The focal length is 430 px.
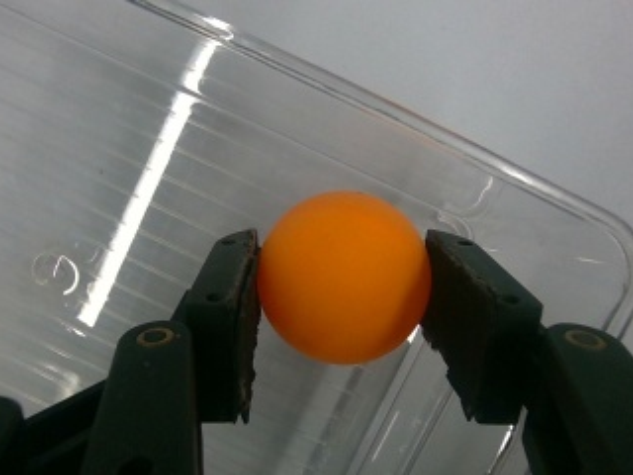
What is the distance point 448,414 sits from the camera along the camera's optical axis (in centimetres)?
16.3

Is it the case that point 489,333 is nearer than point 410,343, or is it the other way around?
point 489,333

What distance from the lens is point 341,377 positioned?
160mm

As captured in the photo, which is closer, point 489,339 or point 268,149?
point 489,339

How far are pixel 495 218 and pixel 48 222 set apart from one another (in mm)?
164

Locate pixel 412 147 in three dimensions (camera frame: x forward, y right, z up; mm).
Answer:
(154, 34, 32)

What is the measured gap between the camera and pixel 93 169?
15.4 centimetres

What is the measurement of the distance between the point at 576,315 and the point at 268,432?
12.3cm

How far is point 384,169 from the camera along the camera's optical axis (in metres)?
0.155

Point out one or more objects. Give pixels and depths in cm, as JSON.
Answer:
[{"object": "ball", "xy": [343, 276], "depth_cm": 8.6}, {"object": "tray", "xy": [34, 149], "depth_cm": 15.3}]

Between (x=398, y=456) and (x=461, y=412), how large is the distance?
0.096 ft

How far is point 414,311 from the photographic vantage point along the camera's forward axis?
3.60 inches

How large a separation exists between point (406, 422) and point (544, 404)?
0.105m

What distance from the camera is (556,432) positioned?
64 millimetres

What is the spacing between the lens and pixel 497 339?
0.072 m

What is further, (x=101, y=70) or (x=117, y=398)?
(x=101, y=70)

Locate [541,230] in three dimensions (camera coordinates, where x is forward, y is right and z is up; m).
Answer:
(0.157, 0.081, 0.003)

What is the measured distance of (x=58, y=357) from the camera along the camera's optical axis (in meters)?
0.160
